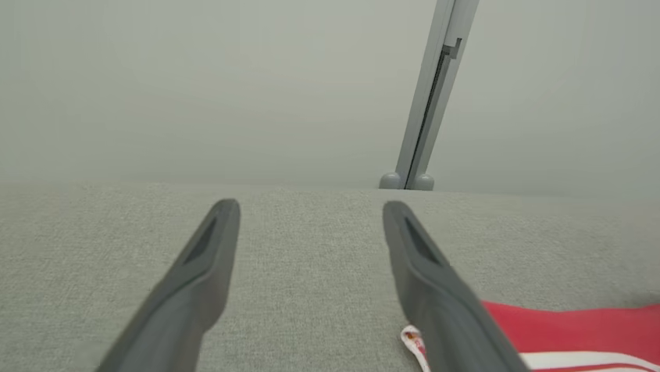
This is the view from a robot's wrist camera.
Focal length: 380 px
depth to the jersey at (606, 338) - 24.9 centimetres
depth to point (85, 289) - 26.2 centimetres
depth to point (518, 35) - 66.5 centimetres
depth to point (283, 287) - 28.3 centimetres
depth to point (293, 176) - 74.5 centimetres
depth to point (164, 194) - 39.5 centimetres
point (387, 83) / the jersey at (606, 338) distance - 52.4 centimetres
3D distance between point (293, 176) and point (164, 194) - 36.6 centimetres
